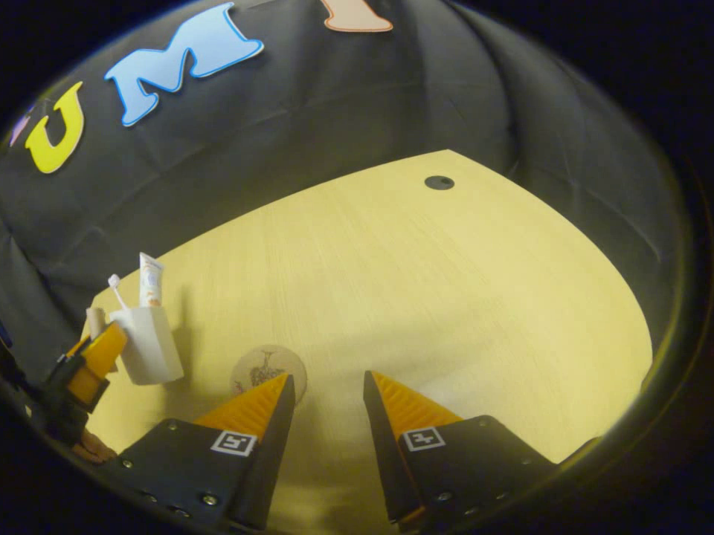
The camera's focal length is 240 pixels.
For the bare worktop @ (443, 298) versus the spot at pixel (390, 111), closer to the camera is the bare worktop @ (443, 298).
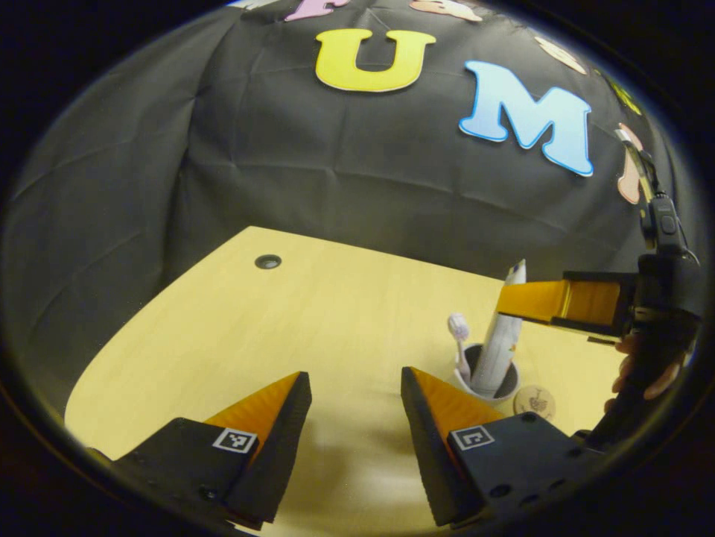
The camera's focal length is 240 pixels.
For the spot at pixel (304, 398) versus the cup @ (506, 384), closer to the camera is the spot at pixel (304, 398).
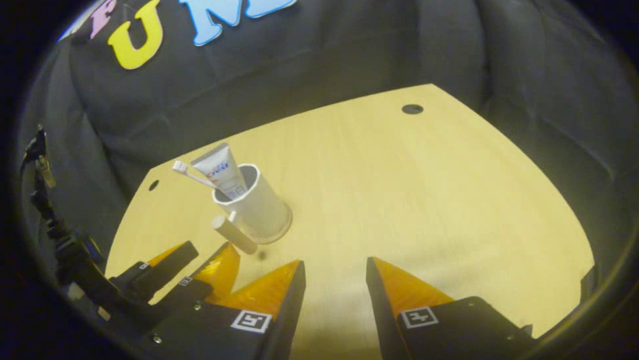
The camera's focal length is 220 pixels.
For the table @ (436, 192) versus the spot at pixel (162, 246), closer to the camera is the table @ (436, 192).
